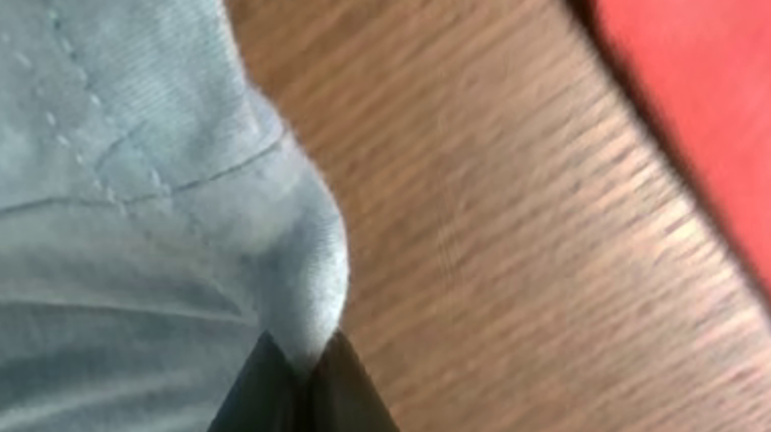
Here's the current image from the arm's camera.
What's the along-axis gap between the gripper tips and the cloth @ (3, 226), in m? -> Approximately 0.006 m.
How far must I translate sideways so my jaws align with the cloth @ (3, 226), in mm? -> Roughly 42 mm left for the cloth @ (3, 226).
